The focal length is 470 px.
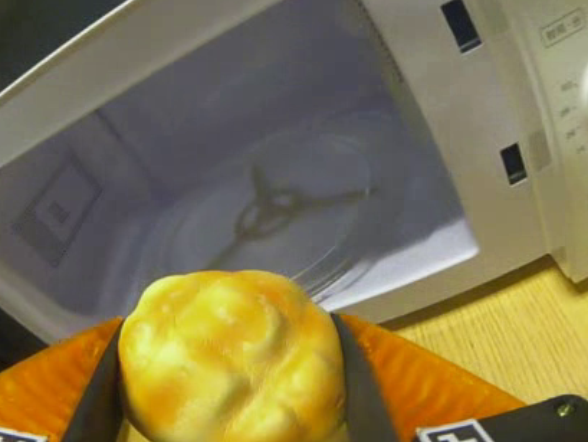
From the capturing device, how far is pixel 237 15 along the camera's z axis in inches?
5.03

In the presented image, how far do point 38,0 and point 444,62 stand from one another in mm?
531

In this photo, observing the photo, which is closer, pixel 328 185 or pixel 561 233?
pixel 561 233

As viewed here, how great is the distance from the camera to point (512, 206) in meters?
0.196

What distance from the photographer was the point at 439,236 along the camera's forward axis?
25.2 cm

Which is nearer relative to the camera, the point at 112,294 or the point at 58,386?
the point at 58,386

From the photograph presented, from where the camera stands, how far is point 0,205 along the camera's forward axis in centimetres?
24.4

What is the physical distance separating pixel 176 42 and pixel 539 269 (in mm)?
235

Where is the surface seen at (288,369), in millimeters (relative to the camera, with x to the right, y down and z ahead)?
(0, 45, 118)

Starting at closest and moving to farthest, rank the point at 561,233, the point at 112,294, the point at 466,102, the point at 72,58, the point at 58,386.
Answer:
the point at 58,386, the point at 72,58, the point at 466,102, the point at 561,233, the point at 112,294

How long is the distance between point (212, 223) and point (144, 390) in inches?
10.58

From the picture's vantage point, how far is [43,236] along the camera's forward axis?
277 mm

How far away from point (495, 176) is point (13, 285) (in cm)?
25.1

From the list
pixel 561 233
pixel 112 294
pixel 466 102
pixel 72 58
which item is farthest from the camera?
pixel 112 294

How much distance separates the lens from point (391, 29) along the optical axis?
0.134 metres

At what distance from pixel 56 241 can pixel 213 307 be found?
21.3cm

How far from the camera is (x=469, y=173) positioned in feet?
0.587

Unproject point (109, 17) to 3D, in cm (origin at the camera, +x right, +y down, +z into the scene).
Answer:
(-5.6, -7.0, 12.4)

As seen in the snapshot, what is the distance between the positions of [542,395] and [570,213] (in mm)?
102

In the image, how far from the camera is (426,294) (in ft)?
0.815

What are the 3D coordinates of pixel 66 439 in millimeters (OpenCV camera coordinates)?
(-43, 54, 78)

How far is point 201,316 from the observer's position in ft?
0.402

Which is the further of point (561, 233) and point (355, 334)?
point (561, 233)
